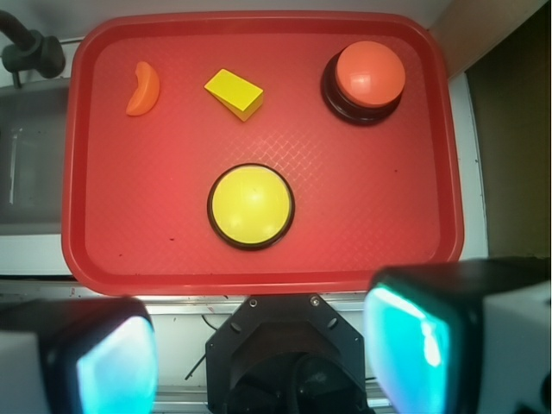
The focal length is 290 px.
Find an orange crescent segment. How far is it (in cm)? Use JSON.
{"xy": [142, 89], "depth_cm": 28.4}
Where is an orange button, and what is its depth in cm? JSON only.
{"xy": [369, 78], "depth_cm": 26.7}
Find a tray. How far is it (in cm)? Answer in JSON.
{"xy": [155, 233], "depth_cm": 29.0}
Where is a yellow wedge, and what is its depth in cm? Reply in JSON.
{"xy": [235, 92], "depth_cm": 28.1}
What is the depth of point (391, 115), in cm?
30.3
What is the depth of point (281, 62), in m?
0.305
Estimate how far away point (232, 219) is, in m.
0.258
